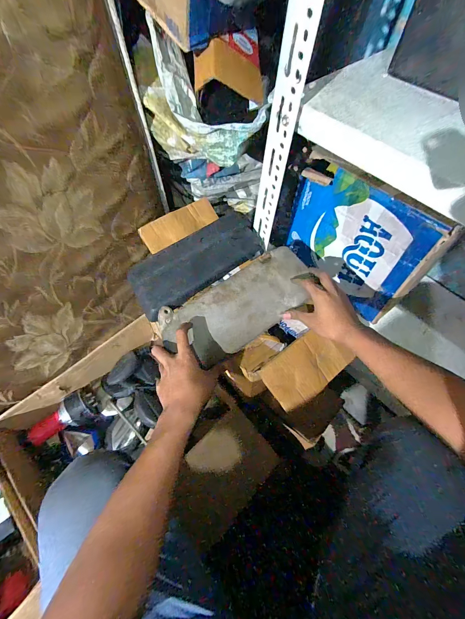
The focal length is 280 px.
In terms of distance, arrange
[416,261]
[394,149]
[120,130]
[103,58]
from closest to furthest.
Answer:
[394,149], [103,58], [120,130], [416,261]

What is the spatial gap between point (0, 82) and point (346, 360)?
67.8 cm

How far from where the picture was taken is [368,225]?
55.5cm

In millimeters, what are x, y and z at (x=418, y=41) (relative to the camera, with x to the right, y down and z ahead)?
(278, -402, 413)

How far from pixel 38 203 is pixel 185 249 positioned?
0.267 meters

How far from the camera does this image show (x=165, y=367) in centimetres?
44.9

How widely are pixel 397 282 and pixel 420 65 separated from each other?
1.201ft

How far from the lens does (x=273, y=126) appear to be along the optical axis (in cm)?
45.0

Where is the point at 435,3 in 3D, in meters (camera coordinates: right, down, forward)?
(0.278, -0.420, 0.378)

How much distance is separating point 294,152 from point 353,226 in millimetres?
198

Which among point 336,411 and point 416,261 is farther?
point 336,411

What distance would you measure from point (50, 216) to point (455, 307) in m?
1.015

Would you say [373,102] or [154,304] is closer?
[373,102]

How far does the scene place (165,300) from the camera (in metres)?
0.551

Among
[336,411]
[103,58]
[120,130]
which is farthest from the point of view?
[336,411]

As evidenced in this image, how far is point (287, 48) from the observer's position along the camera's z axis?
1.197 feet

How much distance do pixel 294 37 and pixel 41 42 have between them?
0.321 meters

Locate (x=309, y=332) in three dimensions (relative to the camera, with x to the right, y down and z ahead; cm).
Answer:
(15.0, 4.5, 54.0)

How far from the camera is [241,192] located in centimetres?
76.6

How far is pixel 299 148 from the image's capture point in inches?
22.33

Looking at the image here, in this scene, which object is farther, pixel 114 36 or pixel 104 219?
pixel 104 219

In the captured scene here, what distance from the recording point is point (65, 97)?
0.397 meters

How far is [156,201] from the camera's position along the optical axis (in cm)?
61.7
